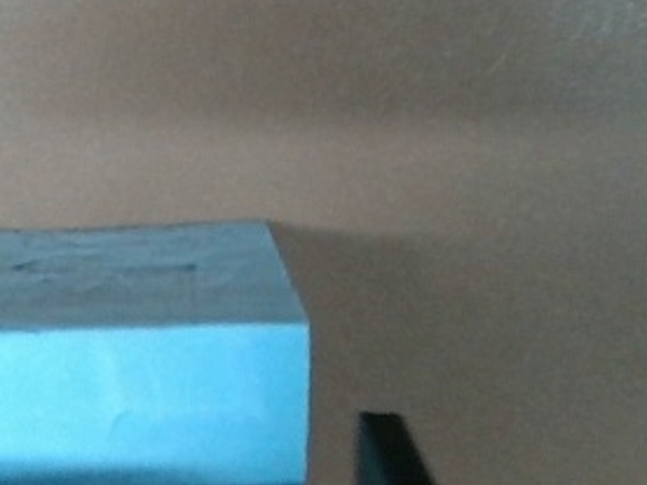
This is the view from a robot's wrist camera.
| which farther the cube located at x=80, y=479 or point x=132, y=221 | point x=132, y=221 |
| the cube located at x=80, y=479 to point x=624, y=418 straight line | 11.4 centimetres |
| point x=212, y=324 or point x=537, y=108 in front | point x=212, y=324 |
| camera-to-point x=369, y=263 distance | 17.3 centimetres |
